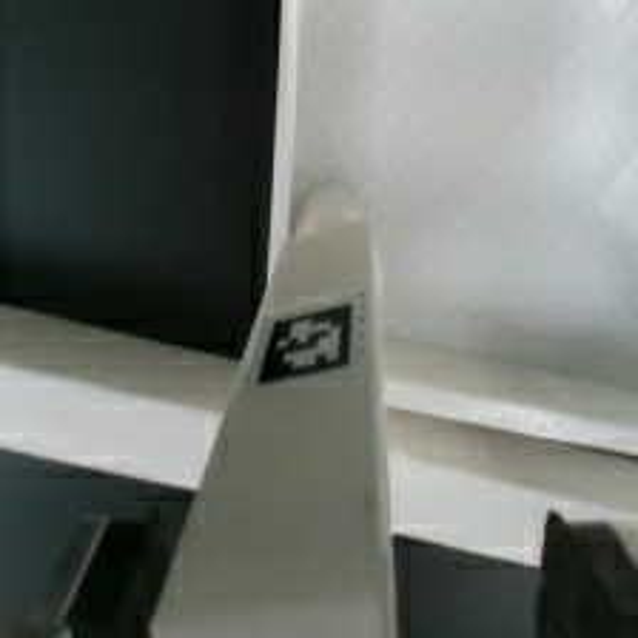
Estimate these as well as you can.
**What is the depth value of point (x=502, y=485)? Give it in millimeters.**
189 mm

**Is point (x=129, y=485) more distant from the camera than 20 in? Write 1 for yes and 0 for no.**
0

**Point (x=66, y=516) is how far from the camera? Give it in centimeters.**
21.1 cm

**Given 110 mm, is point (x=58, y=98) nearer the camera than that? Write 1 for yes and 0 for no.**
0

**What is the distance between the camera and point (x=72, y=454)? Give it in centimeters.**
17.3 cm

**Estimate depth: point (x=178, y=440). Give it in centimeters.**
17.4 cm

